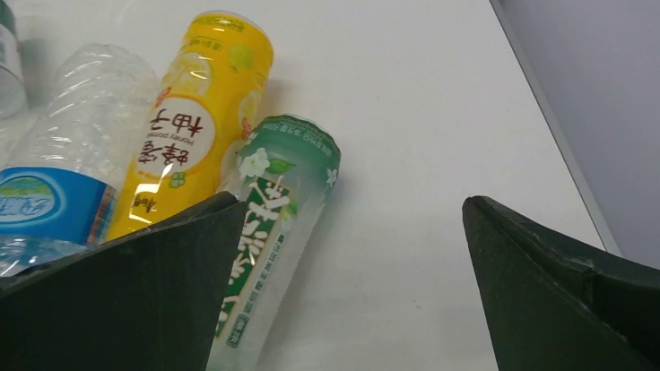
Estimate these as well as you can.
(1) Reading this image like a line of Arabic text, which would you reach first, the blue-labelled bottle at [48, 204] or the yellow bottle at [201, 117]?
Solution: The yellow bottle
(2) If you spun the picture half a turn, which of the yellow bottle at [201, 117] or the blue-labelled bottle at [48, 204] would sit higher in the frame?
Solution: The blue-labelled bottle
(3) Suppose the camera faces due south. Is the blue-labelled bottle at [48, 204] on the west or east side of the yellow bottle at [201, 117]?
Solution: East
